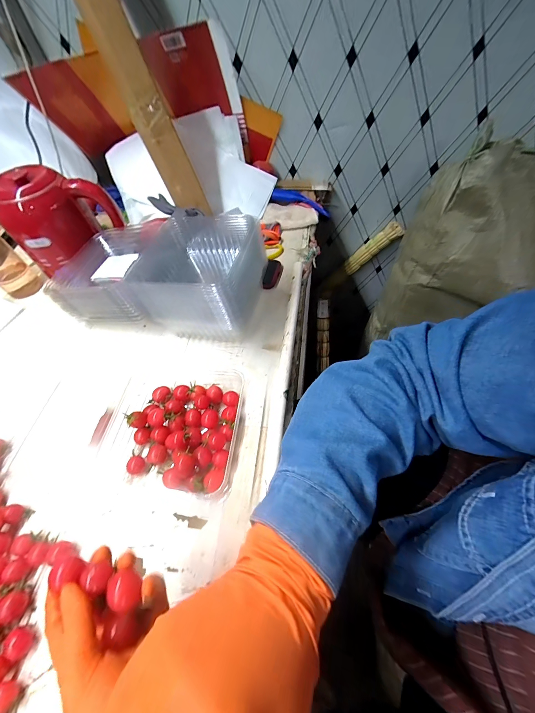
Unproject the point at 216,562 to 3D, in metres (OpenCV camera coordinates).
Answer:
(-0.058, 0.235, 0.321)

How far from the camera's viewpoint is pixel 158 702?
11.6cm

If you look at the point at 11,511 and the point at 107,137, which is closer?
the point at 11,511

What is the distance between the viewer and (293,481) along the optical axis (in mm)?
206

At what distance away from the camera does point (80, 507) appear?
367mm

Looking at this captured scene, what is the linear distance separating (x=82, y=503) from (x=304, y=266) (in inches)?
21.52

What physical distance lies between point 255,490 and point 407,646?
0.704 ft

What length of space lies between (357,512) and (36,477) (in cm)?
43.9

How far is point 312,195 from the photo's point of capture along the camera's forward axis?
0.708 metres

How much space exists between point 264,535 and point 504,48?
0.781m

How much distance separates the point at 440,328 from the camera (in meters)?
0.258

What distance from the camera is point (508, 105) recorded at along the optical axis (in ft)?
1.720

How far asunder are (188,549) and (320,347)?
2.576 feet

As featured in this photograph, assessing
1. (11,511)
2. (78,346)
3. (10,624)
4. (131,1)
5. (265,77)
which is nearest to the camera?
(10,624)

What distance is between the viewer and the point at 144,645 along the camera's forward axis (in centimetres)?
14.6

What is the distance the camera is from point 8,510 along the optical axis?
0.353 meters

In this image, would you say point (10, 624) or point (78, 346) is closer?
point (10, 624)

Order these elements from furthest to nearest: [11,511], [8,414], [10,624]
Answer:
[8,414]
[11,511]
[10,624]

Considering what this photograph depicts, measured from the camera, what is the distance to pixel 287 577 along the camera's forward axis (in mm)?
161

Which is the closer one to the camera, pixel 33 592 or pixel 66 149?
pixel 33 592

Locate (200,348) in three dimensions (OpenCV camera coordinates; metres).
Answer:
(-0.121, -0.015, 0.504)

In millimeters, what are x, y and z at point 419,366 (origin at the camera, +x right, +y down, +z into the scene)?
(129, 9, 238)

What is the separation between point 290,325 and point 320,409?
9.54 inches
